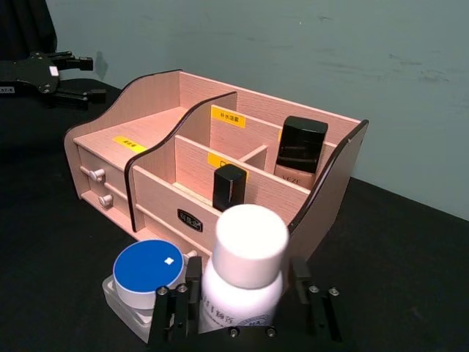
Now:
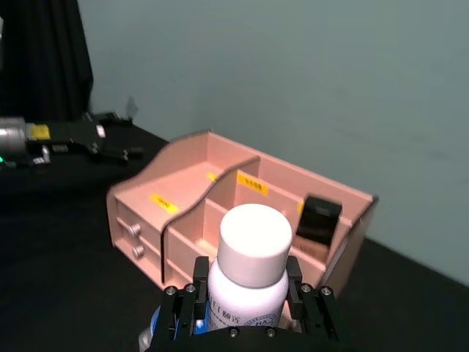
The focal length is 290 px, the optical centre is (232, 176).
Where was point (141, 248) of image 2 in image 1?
[109, 196]
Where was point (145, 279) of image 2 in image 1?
[116, 230]
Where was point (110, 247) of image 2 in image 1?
[76, 200]
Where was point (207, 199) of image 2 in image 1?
[177, 136]
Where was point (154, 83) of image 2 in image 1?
[121, 32]
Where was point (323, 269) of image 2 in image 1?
[307, 192]
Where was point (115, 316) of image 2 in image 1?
[81, 267]
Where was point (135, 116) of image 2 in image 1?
[105, 74]
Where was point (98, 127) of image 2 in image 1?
[51, 67]
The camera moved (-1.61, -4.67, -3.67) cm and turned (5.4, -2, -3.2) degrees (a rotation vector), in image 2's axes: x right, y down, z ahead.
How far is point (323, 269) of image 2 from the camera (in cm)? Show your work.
Match in image 1: (307, 192)
Lens distortion: small
Without the rotation = (307, 192) rotated by (-5.4, 2, 3.2) degrees = (317, 224)
Shift in y = 224 - 269 = -45 px
Pixels from centre = 224 - 176 = 48 px
Depth = (focal length * move down - pixels from centre * move ahead) / shift = (290 * (-4.67) - 48 * (-3.67)) / (-45) = (-1354.3 - (-176.16)) / (-45) = -1178.14 / (-45) = 26.2 cm
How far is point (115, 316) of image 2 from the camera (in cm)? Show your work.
Match in image 1: (81, 267)
Lens distortion: small
Without the rotation = (81, 267) rotated by (-5.4, 2, 3.2) degrees = (83, 287)
Shift in x = 83 - 115 = -32 px
Pixels from centre = 83 - 232 = -149 px
Depth = (focal length * move right - pixels from centre * move ahead) / shift = (290 * (-1.61) - (-149) * (-3.67)) / (-32) = (-466.9 - 546.83) / (-32) = -1013.73 / (-32) = 31.7 cm
